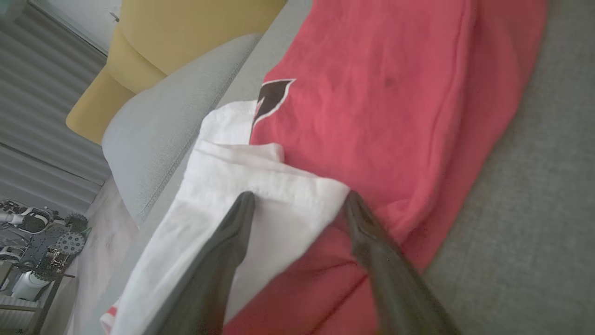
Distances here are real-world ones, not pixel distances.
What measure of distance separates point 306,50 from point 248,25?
0.569 meters

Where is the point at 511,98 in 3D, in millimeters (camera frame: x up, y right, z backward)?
(31, 84, -86)

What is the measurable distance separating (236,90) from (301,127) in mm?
202

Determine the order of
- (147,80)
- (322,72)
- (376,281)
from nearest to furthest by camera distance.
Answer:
1. (376,281)
2. (322,72)
3. (147,80)

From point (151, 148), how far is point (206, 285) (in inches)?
22.23

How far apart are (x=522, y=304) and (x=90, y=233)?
287.1cm

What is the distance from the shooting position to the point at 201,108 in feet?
1.634

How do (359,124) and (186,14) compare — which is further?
(186,14)

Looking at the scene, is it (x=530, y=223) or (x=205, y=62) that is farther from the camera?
(x=205, y=62)

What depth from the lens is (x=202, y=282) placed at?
2.45 inches

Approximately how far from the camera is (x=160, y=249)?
0.101m

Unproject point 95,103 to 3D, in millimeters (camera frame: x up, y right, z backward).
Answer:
(685, -1873, -2038)

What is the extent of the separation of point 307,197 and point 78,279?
2.398 m

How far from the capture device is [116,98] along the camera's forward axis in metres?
2.109

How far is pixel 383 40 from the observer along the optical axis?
0.395 ft

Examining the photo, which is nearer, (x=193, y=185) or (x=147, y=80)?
(x=193, y=185)

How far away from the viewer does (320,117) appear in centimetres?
12.5

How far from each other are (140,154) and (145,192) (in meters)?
0.146

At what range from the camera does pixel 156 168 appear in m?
0.475

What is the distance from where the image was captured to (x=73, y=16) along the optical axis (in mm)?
1959

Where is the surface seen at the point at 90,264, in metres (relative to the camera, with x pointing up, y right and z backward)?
(-0.641, -1.532, -1.622)

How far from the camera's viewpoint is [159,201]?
0.295 metres

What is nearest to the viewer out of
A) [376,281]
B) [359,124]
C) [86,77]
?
[376,281]
